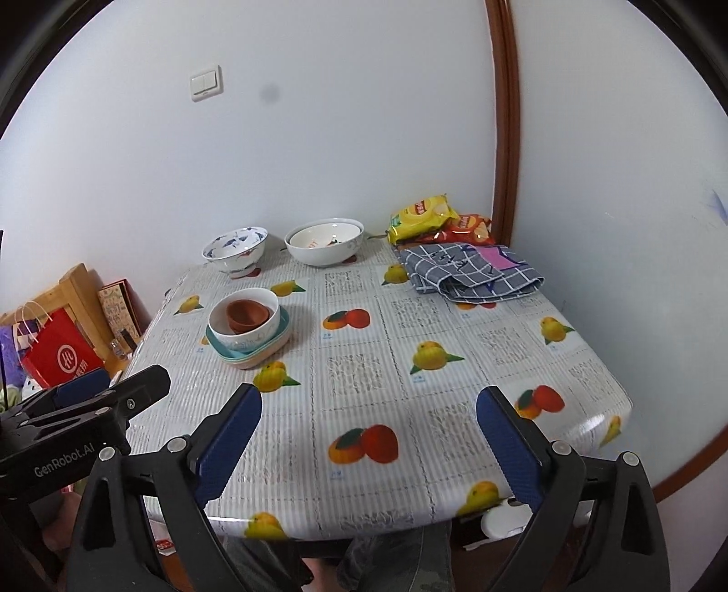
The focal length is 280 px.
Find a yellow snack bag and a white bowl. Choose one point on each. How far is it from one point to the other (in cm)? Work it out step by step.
Yellow snack bag: at (428, 214), depth: about 64.5 cm
White bowl: at (251, 340), depth: about 38.3 cm
Offset in the image plane: about 41.9 cm
Depth offset = 64.5 - 38.3 = 26.2 cm
Distance = sqrt(offset in the image plane^2 + depth offset^2) = sqrt(41.9^2 + 26.2^2) = 49.4 cm
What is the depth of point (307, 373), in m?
0.40
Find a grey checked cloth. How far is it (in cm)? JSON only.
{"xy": [471, 274], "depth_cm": 54.1}
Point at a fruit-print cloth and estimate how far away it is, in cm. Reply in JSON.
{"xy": [387, 383], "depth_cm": 37.9}
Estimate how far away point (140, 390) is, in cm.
10.3
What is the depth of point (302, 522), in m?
0.23
